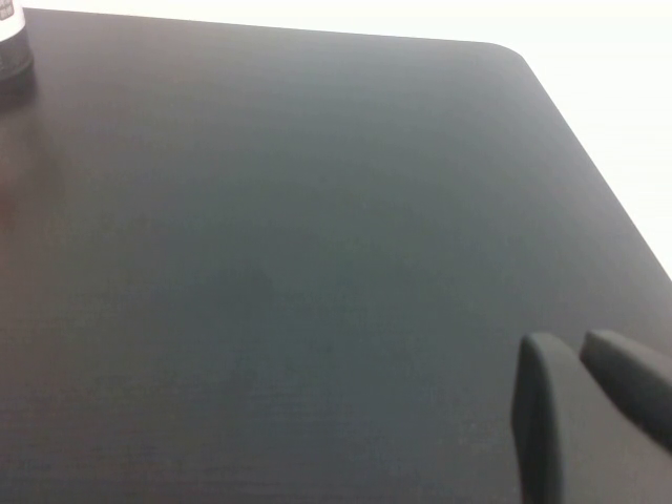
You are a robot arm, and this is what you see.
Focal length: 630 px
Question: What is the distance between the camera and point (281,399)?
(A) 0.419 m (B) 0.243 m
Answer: B

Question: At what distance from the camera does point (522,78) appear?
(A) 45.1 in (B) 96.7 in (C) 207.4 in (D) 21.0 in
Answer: D

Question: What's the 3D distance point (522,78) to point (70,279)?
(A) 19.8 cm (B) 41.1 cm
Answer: B

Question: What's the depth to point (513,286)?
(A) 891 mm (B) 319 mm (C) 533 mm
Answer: B

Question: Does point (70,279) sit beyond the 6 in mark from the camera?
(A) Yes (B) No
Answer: A

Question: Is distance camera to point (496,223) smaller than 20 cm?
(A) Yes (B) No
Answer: B

